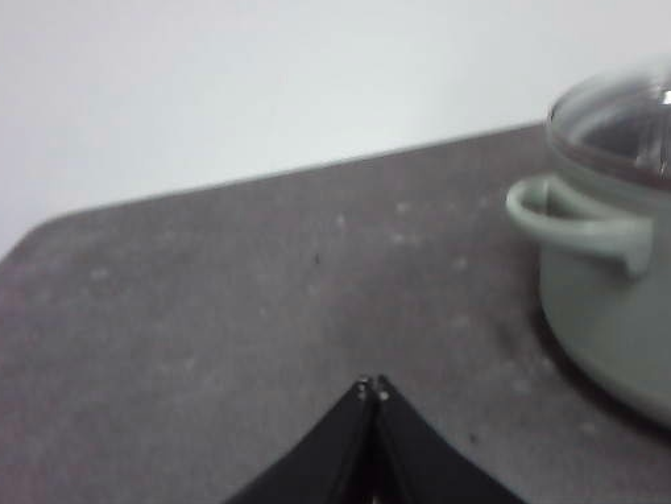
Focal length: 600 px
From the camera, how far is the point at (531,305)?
Maybe 0.408 meters.
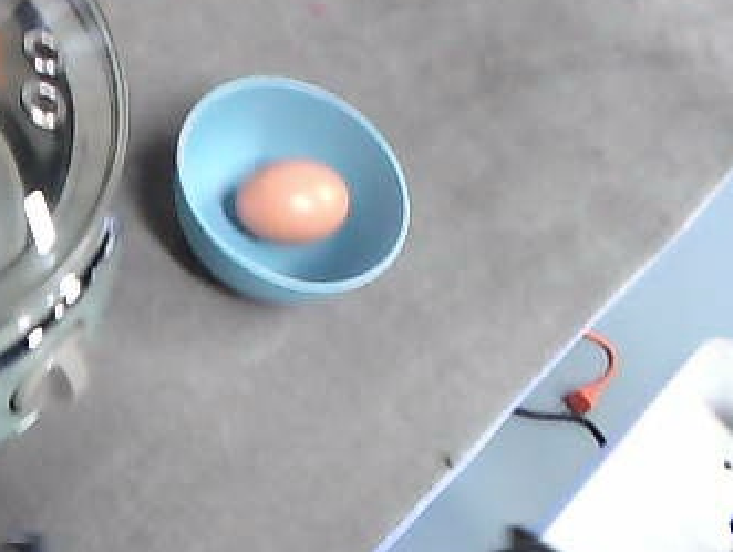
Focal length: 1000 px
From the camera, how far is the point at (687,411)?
Maybe 0.708 meters.
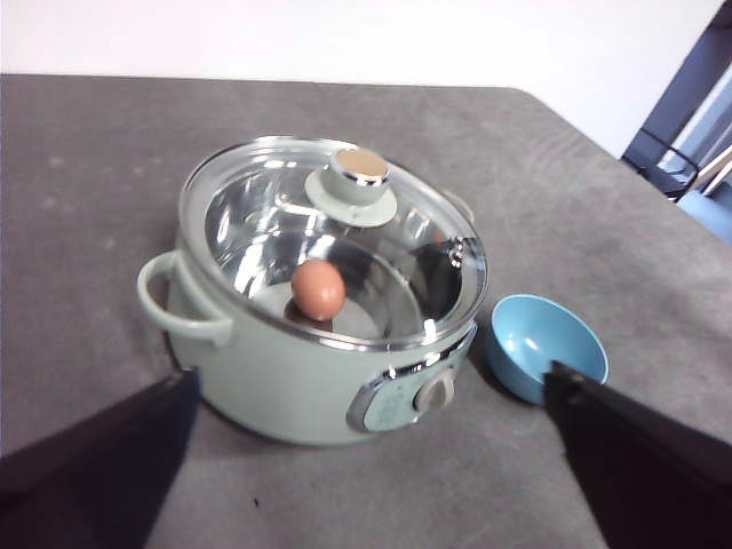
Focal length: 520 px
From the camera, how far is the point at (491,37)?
Maybe 1.035 meters.
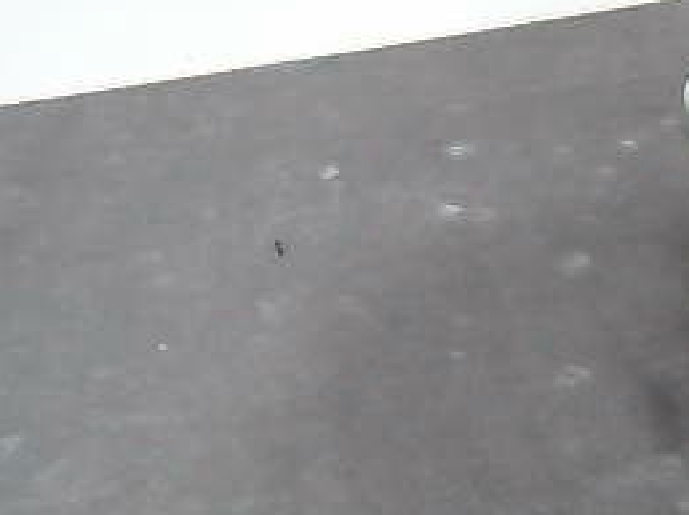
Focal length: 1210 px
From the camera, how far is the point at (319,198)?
Maybe 0.574 meters.
